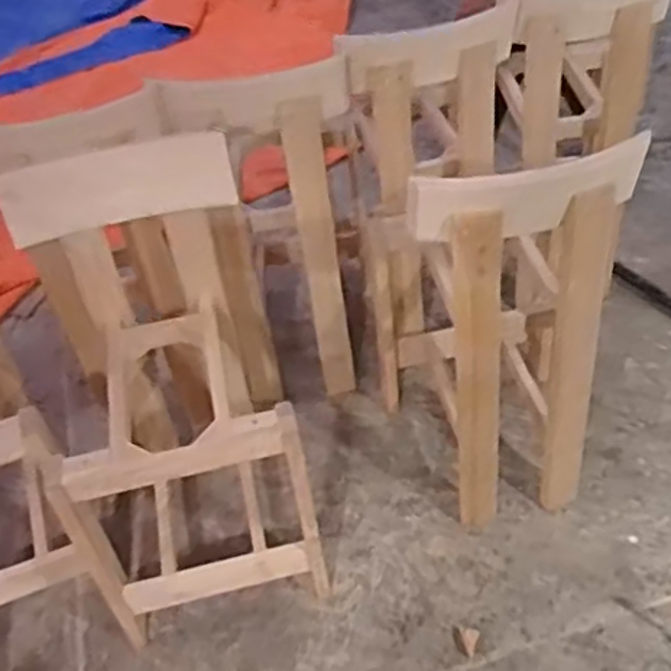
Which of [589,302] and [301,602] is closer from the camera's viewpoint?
[589,302]

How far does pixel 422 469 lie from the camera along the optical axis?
6.566ft

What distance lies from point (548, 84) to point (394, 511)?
3.368 feet

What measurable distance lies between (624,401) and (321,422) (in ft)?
2.492

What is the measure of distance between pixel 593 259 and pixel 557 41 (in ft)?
1.984

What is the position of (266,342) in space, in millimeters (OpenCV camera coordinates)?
(-166, 16, 2036)

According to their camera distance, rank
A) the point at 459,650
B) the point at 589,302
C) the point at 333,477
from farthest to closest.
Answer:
the point at 333,477
the point at 459,650
the point at 589,302

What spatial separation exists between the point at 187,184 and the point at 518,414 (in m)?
1.048

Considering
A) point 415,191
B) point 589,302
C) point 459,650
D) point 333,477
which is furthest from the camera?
point 333,477

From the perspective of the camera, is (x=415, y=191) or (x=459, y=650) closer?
(x=415, y=191)

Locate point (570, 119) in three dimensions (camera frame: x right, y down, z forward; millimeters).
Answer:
(588, -541, 2078)

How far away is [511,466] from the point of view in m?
2.022

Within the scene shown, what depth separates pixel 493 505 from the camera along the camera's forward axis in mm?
1844

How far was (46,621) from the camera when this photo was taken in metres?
1.795

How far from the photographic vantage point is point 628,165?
1.369 m

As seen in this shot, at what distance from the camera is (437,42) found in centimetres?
178.8

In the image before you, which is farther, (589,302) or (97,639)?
(97,639)

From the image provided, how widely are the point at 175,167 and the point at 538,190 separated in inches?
25.10

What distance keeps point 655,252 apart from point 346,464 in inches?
46.70

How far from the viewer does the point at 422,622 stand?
1.720 meters

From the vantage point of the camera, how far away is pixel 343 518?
194.0 centimetres

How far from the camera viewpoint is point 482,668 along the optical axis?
1.638 metres

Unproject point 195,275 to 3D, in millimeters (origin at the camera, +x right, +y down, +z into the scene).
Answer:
(-270, -117, 1626)
